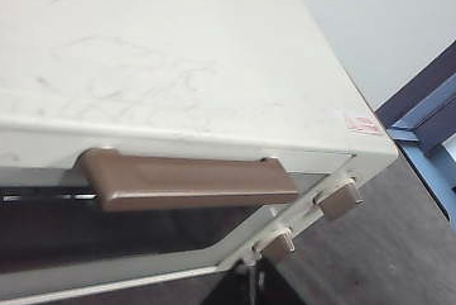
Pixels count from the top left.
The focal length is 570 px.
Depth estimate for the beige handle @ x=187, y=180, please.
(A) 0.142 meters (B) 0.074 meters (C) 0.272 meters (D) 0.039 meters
C
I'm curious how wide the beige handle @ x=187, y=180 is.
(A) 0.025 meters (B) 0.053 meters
A
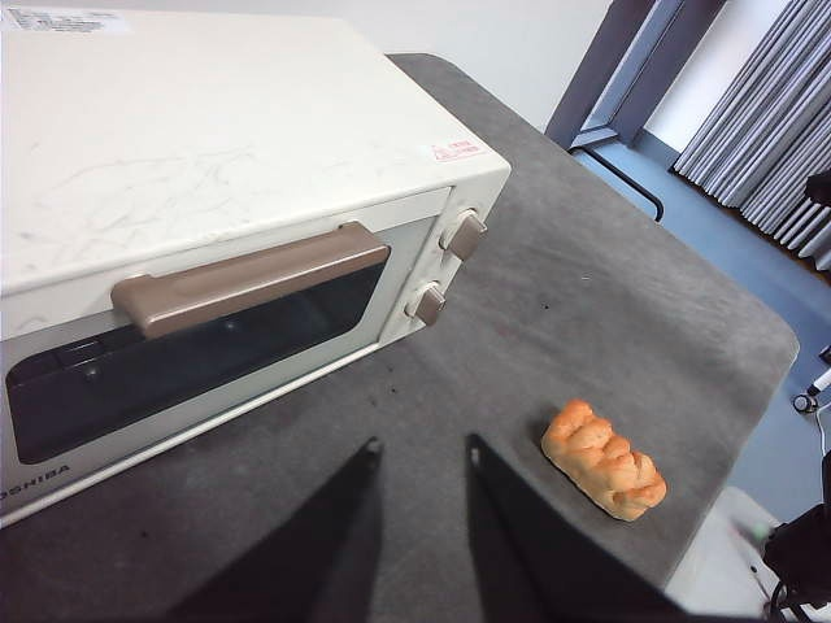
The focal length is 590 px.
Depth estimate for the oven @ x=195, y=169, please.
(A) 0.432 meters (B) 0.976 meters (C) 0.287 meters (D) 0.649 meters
C
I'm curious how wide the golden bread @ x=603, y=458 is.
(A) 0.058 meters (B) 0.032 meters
A
